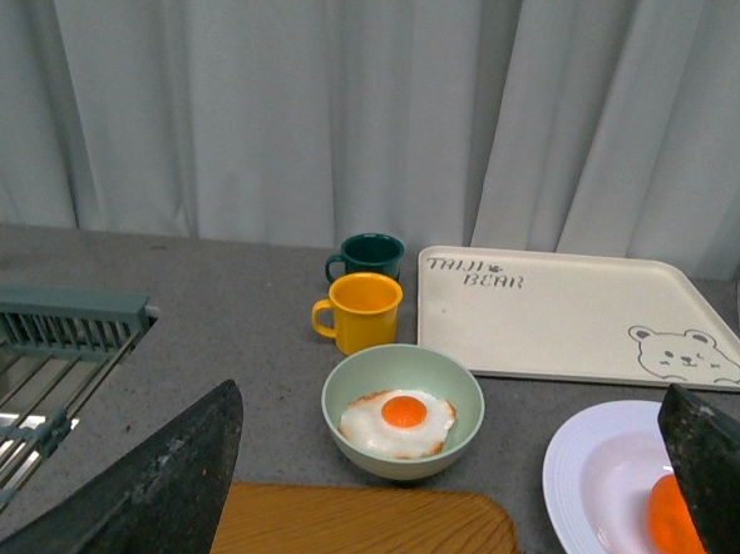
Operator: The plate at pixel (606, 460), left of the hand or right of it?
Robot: right
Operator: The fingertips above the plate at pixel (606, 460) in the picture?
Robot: yes
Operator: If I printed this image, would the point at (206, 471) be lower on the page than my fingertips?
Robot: yes
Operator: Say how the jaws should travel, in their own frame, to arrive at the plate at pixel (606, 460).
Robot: right by 16.3 cm, down by 25.4 cm, forward by 21.9 cm
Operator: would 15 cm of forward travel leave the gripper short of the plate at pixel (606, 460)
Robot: yes
